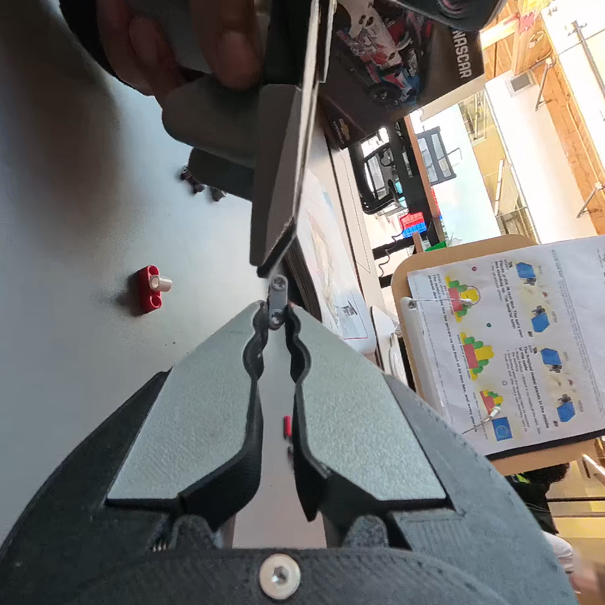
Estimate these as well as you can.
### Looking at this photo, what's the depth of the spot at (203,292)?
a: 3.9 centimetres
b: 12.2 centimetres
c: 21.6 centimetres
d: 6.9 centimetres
c

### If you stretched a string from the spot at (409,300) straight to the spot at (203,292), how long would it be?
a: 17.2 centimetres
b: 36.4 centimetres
b

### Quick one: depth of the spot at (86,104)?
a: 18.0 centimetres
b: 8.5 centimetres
a

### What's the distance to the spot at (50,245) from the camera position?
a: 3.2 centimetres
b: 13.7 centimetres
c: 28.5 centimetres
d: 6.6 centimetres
b

